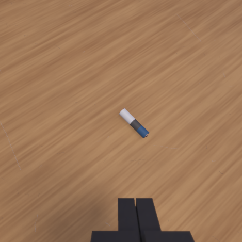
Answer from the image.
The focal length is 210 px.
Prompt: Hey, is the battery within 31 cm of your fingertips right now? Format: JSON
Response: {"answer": true}

